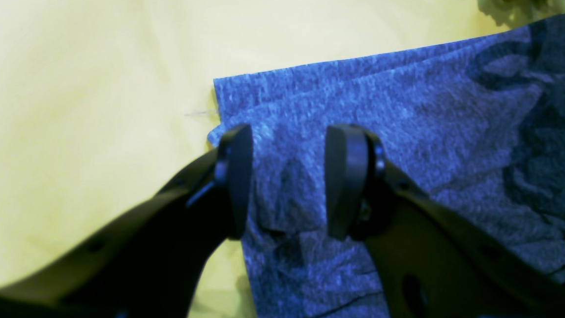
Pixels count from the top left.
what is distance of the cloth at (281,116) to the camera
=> 16.4 cm
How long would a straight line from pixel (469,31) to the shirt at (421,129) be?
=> 9.1 cm
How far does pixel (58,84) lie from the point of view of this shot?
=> 15.8 cm
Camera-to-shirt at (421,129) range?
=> 17.4 cm
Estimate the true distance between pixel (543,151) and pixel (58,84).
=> 32.4 cm
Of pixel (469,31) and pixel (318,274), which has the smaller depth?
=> pixel (318,274)
